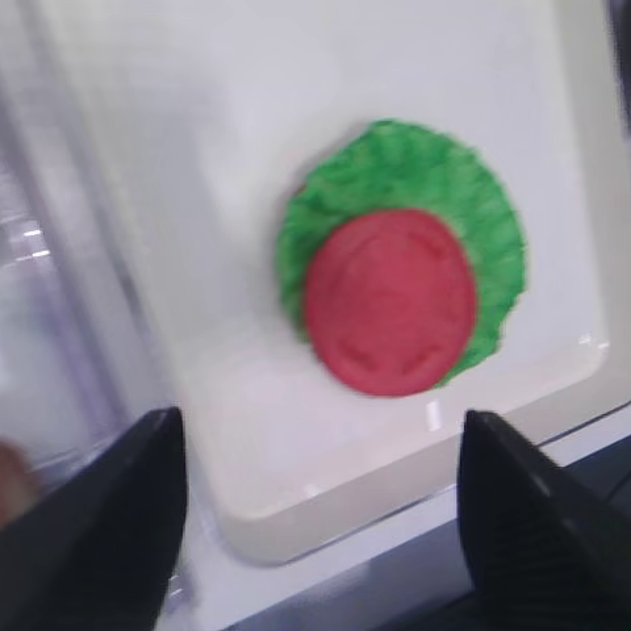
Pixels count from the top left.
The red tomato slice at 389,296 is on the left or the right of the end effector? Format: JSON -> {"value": "right"}
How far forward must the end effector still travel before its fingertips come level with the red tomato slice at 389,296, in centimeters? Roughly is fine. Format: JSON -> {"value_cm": 13}
